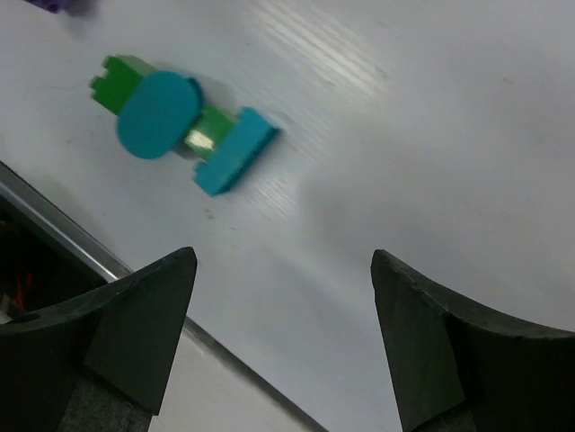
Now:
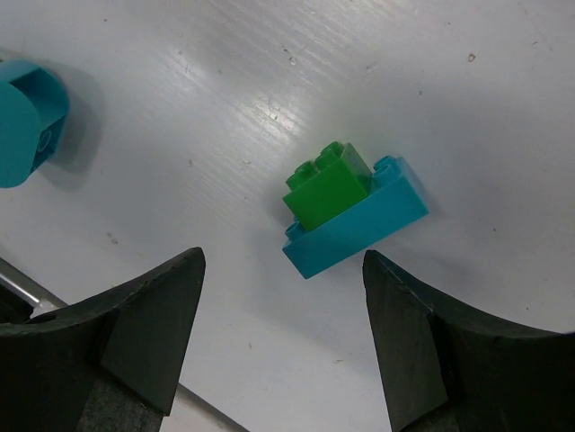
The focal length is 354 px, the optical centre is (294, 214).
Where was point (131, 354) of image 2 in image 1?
on the gripper
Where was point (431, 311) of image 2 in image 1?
on the gripper
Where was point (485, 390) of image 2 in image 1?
on the gripper
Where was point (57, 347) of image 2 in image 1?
on the gripper
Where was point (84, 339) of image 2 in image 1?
on the gripper
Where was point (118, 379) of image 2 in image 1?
on the gripper
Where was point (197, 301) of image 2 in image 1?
on the gripper
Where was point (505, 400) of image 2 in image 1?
on the gripper
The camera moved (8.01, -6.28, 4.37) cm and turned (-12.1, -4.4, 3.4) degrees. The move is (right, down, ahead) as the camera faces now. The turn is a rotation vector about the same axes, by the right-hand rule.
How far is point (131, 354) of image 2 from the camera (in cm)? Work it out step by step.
Match in image 1: it moves with the camera, so can't triangulate
Depth ~ 8.6 cm
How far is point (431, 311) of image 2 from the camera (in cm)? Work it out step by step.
Match in image 1: it moves with the camera, so can't triangulate
Depth ~ 8.2 cm
